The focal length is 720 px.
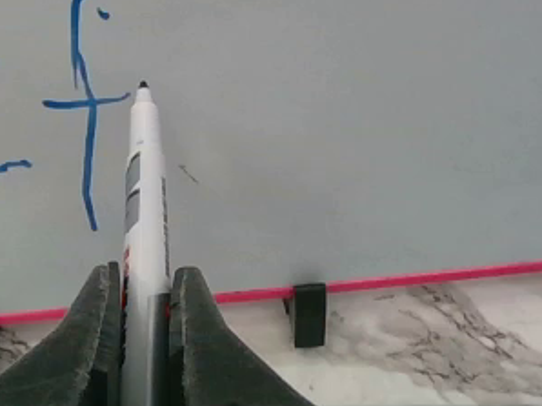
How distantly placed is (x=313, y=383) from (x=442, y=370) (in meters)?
0.054

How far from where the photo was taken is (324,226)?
0.280 metres

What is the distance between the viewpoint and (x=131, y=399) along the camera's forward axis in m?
0.106

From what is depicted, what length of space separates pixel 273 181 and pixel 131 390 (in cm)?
16.1

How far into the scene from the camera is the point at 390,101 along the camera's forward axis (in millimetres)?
246

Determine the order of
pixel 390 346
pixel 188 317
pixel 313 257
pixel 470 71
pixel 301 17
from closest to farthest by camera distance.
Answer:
pixel 188 317, pixel 301 17, pixel 470 71, pixel 313 257, pixel 390 346

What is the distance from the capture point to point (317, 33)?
0.226 m

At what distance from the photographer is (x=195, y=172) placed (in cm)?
25.5

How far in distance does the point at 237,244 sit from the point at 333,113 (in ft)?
0.222

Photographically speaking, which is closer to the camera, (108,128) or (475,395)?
(108,128)

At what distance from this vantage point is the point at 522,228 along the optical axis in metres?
0.294

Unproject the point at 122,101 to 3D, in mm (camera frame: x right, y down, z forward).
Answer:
(-49, -34, 232)

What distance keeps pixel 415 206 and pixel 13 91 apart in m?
0.153

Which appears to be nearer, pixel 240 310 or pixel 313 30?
pixel 313 30

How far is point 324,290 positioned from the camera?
29.2 centimetres

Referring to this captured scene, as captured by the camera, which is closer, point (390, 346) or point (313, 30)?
point (313, 30)

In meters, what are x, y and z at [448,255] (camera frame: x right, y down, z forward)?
(0.071, 0.021, 0.300)

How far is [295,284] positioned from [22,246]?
0.111 m

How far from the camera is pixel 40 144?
0.785 ft

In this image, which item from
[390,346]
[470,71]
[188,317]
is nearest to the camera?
[188,317]

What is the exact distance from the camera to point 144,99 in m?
0.191

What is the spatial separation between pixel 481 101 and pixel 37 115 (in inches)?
5.91

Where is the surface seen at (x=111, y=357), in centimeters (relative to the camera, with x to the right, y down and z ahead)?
(-2.3, 2.2, 10.1)
